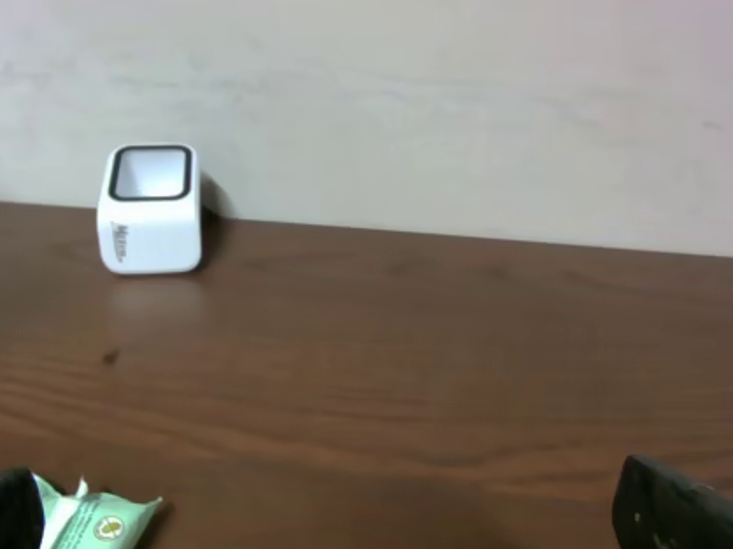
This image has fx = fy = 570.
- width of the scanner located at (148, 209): 8.6 cm.
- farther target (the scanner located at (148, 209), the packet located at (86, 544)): The scanner.
